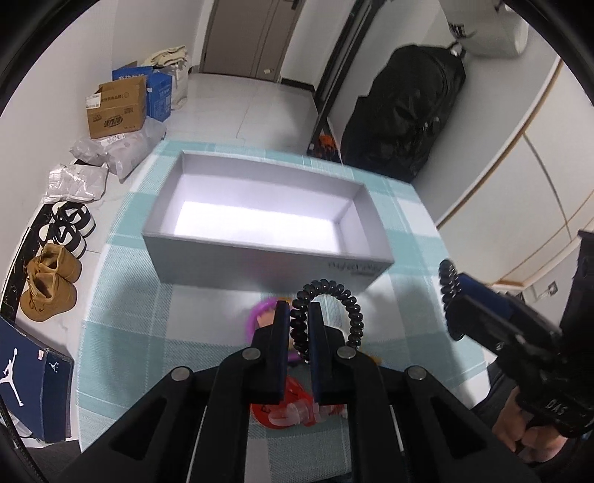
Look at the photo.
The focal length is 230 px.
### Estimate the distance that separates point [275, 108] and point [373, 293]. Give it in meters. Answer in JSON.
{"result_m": 1.660}

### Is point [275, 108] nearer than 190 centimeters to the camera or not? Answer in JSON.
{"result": true}

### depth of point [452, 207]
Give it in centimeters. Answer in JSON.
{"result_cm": 42.7}

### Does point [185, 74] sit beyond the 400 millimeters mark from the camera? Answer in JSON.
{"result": true}

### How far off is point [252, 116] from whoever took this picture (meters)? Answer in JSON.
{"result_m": 1.258}

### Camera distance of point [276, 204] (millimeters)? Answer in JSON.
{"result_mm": 233}

